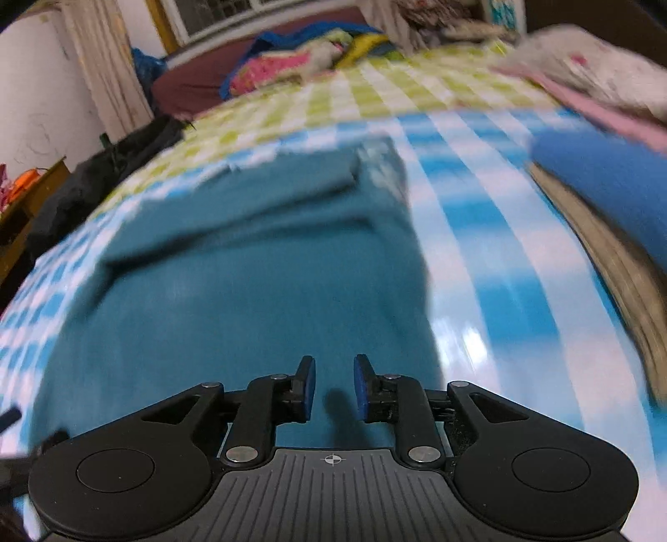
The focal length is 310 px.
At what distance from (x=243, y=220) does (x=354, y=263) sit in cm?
13.2

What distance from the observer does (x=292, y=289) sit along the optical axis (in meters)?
0.239

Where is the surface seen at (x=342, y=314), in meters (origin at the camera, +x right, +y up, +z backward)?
(0.005, -0.018, -0.212)

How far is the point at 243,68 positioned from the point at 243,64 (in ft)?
0.179

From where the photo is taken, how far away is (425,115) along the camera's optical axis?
478 millimetres

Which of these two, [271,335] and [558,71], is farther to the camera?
[558,71]

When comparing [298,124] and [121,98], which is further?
[121,98]

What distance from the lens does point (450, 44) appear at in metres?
1.144

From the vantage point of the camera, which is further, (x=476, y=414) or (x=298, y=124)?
(x=298, y=124)

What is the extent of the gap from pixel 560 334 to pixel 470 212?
0.144 metres

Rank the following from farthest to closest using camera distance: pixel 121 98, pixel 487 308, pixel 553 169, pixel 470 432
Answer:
pixel 121 98 > pixel 553 169 > pixel 487 308 > pixel 470 432

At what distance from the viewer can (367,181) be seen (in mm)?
289

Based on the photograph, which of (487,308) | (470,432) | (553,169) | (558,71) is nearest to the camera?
(470,432)

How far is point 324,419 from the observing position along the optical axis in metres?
0.167

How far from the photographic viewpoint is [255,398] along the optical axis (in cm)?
8.0

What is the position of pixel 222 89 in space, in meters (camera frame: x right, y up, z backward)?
(-0.717, 1.271, -1.596)

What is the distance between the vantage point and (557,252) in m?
0.207

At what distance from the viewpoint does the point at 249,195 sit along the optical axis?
12.71 inches

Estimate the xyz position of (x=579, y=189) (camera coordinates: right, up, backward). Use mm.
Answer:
(209, 84, -195)

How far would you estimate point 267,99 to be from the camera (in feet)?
2.842

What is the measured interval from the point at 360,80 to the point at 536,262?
0.793m

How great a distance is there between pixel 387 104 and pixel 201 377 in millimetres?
583

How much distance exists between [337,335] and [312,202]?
0.148m
